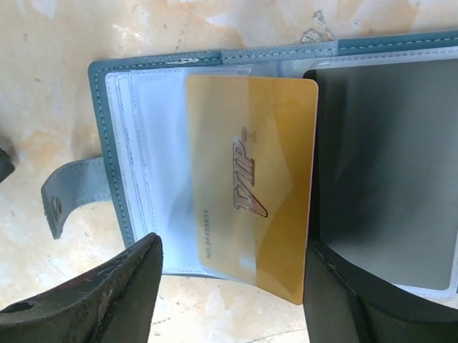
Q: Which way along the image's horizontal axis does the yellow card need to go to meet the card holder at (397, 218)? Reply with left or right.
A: Right
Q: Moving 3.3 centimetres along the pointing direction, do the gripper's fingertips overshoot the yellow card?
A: Yes
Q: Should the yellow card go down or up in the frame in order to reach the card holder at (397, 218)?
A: Down
